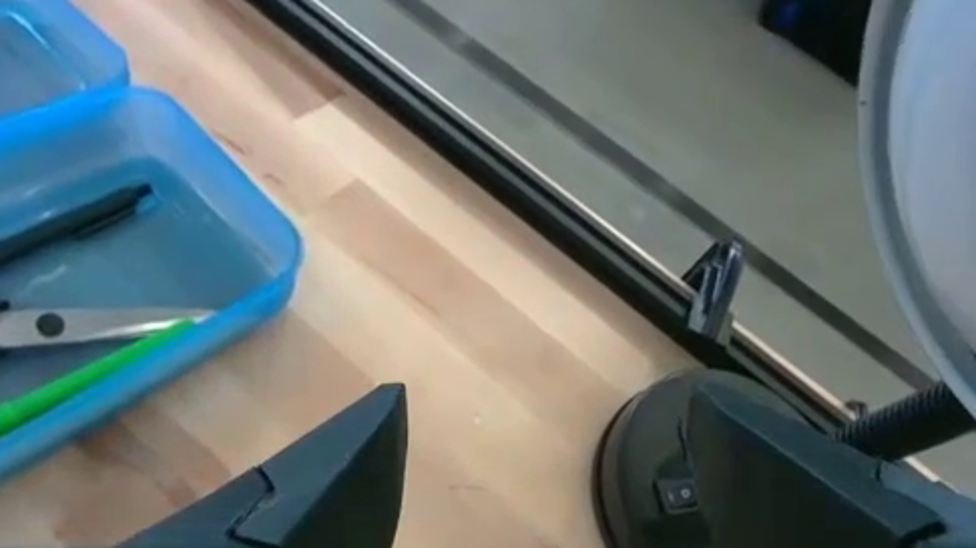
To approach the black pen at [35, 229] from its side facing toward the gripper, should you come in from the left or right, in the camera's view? right
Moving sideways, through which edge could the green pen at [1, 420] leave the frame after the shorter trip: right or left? left
